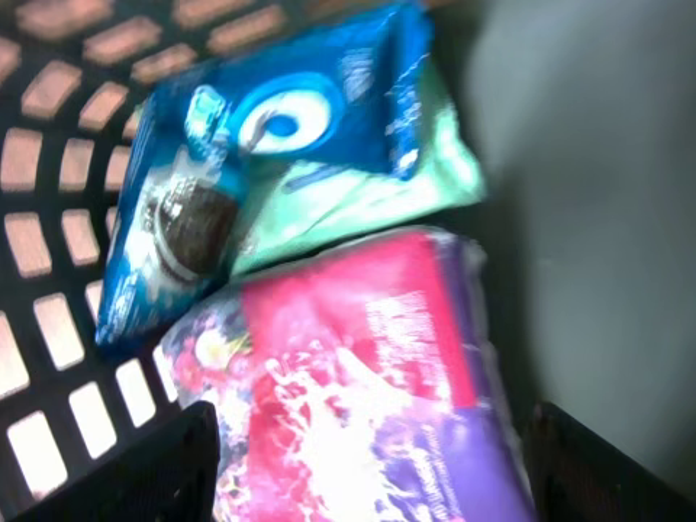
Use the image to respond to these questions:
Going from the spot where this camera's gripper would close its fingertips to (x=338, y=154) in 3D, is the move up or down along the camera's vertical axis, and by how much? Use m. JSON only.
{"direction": "up", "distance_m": 0.071}

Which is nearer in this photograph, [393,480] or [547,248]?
[393,480]

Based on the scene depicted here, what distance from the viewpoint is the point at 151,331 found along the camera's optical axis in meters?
0.194

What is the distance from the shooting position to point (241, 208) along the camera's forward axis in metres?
0.186

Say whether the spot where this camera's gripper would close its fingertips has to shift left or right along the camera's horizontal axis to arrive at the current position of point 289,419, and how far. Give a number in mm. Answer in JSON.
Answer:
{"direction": "left", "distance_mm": 25}

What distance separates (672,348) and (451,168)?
0.426ft

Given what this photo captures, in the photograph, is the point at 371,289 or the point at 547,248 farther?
the point at 547,248

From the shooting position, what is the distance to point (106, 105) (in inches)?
7.18

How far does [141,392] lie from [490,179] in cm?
17.6

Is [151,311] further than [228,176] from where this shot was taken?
Yes

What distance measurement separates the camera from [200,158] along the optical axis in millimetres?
162

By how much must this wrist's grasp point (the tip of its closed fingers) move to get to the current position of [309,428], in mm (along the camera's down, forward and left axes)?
(28, 78, 17)

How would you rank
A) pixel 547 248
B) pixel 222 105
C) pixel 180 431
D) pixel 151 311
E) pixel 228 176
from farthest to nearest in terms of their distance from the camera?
pixel 547 248 > pixel 151 311 > pixel 228 176 > pixel 222 105 > pixel 180 431

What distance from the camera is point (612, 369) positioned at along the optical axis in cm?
20.9

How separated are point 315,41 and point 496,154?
9.7 centimetres

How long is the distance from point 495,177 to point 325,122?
0.091 meters

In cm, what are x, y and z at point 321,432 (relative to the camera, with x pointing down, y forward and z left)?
(6.3, 17.3, 1.0)

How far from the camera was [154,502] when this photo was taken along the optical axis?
0.246 feet

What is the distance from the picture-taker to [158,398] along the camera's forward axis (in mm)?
209

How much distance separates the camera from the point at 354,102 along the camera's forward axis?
151 millimetres

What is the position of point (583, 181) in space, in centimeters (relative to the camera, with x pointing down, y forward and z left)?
(-3.4, 20.0, -10.3)

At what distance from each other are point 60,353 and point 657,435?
0.834 ft

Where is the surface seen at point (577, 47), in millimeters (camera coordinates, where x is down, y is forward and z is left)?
(-90, 193, -97)

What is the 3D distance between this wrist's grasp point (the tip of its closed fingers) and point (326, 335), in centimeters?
7.7

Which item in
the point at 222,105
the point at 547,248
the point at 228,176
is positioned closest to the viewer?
the point at 222,105

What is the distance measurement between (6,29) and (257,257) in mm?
112

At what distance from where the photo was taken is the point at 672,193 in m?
0.195
